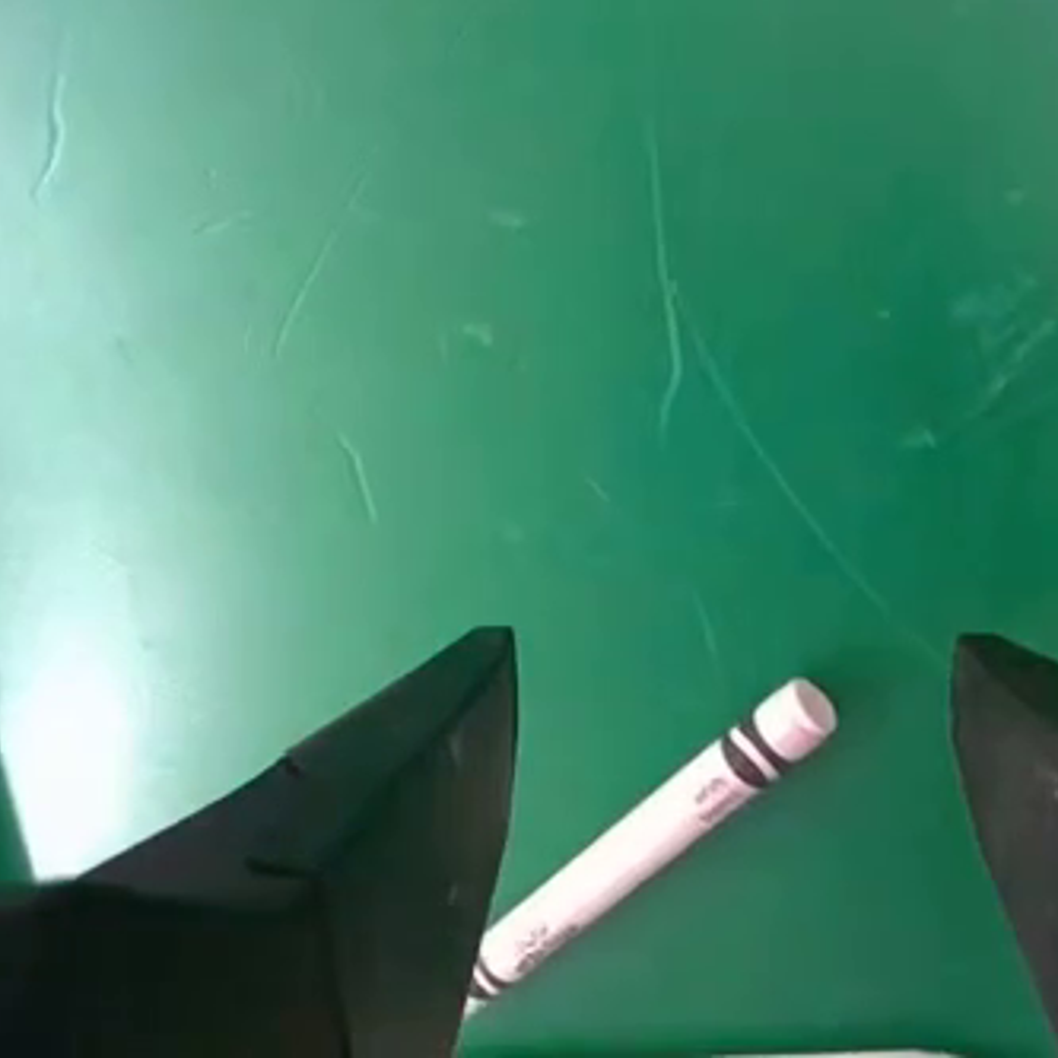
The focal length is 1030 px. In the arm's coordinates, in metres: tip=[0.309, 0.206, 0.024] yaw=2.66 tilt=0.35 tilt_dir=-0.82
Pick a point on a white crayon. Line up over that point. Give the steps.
White crayon: pixel (745, 760)
Where the gripper would land: (792, 594)
Offset right in the image ≈ -0.005 m
Offset up in the image ≈ -0.024 m
Image right, in the arm's axes = (cos(yaw), sin(yaw)) = (cos(2.66), sin(2.66)) = (-0.886, 0.463)
Image up, in the arm's axes = (-sin(yaw), cos(yaw)) = (-0.463, -0.886)
Move = offset right * image right + offset up * image up = -0.005 * (-0.886, 0.463) + (-0.024) * (-0.463, -0.886) = (0.016, 0.019) m
New position = tip + move = (0.309, 0.206) + (0.016, 0.019) = (0.325, 0.225) m
Length of the move = sqrt(0.016^2 + 0.019^2) = 0.025 m
Lined up before moving (within 0.02 m)? 0.025 >= 0.02, so no
